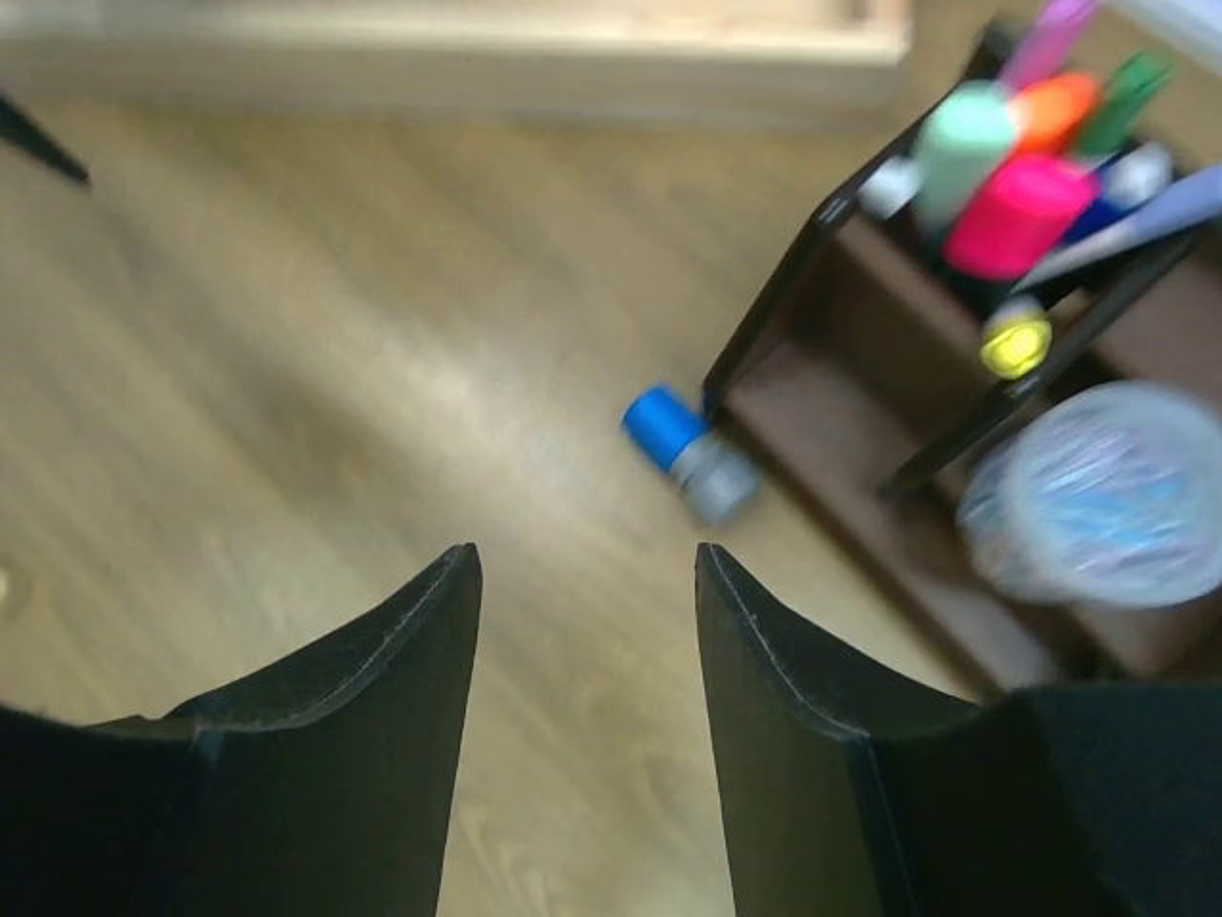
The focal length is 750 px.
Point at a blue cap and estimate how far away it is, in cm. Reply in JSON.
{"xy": [659, 421], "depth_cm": 33.3}
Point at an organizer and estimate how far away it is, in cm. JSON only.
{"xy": [850, 377], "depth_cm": 31.0}
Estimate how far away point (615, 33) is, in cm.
35.3
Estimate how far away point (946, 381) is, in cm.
25.0
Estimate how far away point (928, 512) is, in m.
0.296
